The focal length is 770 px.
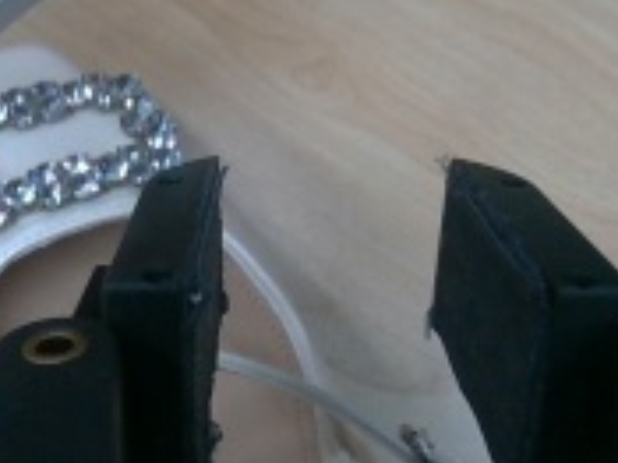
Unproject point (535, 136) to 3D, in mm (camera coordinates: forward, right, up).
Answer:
(238, 68, 29)

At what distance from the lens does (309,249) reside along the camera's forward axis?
0.212 m

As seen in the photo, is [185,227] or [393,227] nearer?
[185,227]

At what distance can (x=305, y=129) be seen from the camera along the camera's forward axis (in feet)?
0.746

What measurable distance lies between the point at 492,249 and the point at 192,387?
37 millimetres

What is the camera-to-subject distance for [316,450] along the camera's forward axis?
0.191 meters

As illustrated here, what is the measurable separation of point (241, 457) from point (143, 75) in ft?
0.372

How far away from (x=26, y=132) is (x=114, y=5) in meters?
0.081

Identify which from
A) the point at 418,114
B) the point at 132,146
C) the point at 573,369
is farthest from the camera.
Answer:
the point at 418,114

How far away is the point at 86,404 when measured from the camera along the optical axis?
2.46 inches

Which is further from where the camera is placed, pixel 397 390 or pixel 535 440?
pixel 397 390

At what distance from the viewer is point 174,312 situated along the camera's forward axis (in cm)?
7.4

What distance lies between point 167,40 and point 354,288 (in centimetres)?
9.6

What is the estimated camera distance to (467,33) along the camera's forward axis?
25.0cm

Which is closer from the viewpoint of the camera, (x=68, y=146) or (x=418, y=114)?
(x=68, y=146)

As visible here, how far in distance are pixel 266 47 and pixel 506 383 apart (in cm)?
17.2

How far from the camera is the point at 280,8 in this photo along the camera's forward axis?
244mm

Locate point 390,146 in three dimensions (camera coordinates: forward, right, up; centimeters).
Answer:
(22.9, 2.4, 2.5)

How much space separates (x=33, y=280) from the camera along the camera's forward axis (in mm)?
166

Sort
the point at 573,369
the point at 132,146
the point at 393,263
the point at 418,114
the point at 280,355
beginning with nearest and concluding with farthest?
the point at 573,369 < the point at 132,146 < the point at 280,355 < the point at 393,263 < the point at 418,114

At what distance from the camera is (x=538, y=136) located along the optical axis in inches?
9.36

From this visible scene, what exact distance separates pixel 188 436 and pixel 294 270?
5.22 inches

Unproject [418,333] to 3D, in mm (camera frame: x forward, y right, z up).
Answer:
(208, 29, -27)
